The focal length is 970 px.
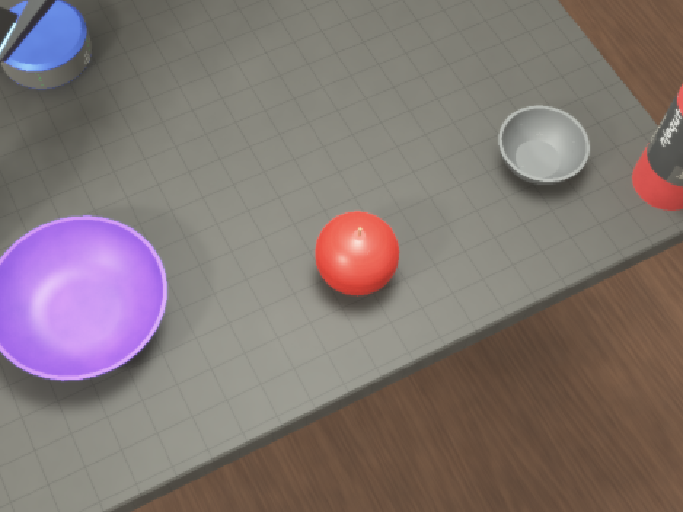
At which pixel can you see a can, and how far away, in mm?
(51, 48), 872 mm

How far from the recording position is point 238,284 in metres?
0.810

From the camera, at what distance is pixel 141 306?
0.787 m

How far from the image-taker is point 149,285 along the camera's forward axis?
2.584ft

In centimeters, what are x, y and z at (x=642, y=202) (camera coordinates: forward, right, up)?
(86.3, 26.7, 4.7)

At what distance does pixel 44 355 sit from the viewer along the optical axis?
763 millimetres

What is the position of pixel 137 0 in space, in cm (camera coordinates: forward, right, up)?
(94.7, -20.0, 25.0)

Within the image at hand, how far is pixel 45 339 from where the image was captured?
776mm

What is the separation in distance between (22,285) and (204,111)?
23.3 cm

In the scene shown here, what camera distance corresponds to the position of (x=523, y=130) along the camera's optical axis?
88.1cm

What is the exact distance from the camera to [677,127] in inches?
30.59

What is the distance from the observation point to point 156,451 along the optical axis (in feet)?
2.434
